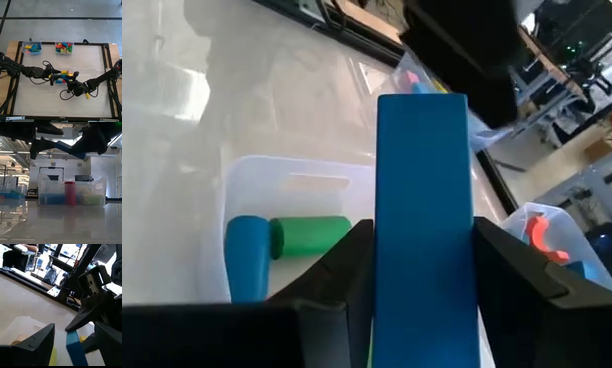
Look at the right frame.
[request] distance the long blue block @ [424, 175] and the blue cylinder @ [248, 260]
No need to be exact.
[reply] approx. 143 millimeters
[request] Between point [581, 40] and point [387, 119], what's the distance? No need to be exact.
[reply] approx. 3676 millimeters
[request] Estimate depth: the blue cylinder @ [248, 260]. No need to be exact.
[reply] approx. 202 millimeters
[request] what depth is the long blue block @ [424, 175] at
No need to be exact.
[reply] approx. 101 millimeters
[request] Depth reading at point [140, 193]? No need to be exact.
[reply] approx. 224 millimeters
